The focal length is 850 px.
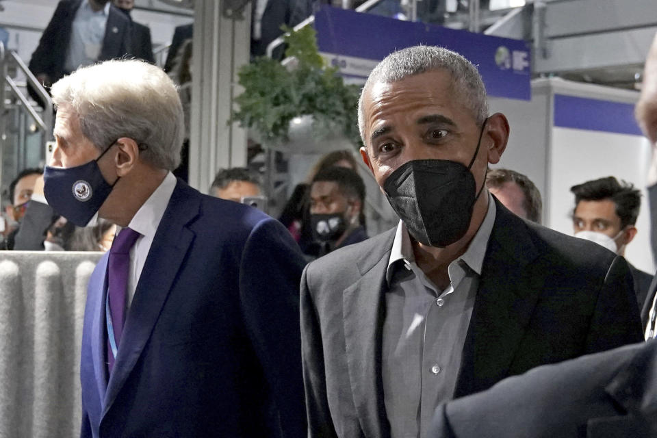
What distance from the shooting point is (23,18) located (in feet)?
18.9

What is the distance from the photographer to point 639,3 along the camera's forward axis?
358 inches

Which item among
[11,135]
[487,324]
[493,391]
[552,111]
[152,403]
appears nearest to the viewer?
[493,391]

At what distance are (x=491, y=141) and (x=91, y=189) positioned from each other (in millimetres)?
1135

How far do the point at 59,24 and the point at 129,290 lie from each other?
4073 mm

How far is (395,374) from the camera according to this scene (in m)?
1.57

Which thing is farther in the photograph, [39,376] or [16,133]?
[16,133]

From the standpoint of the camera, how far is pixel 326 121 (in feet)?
16.1

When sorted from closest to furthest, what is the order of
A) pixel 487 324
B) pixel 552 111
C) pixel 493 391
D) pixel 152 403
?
pixel 493 391 < pixel 487 324 < pixel 152 403 < pixel 552 111

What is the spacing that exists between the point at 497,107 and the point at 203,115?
3459 mm

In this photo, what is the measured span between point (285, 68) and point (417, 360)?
12.1 feet

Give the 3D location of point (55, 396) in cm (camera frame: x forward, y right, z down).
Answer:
(269, -86, 56)

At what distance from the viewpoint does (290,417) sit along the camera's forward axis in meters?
2.09

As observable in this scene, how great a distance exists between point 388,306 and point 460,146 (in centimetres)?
34

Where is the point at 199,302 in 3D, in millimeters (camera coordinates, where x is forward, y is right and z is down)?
(2107, -318, 207)

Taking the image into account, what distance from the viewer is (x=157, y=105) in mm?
2322

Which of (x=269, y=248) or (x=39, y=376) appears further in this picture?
(x=39, y=376)

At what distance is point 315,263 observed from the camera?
1.81 meters

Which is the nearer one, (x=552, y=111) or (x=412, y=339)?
(x=412, y=339)

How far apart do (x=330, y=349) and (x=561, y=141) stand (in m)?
7.30

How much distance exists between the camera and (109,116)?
7.50 feet

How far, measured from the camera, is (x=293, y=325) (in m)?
2.13

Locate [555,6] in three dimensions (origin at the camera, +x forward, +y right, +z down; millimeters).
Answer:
(9922, 2637, -2470)
